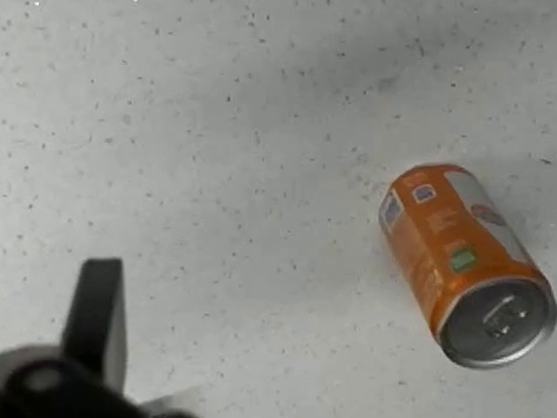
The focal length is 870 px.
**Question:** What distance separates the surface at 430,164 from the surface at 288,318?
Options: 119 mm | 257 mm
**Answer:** 119 mm

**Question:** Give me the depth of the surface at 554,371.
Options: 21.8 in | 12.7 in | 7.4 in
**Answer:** 21.8 in

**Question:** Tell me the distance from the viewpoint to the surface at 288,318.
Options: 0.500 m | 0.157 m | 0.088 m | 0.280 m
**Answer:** 0.500 m

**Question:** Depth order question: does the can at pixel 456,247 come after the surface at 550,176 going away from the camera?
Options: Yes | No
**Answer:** No

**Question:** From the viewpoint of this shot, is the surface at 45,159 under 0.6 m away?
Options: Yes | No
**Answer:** Yes

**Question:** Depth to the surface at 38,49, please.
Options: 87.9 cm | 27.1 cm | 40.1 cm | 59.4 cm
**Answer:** 40.1 cm

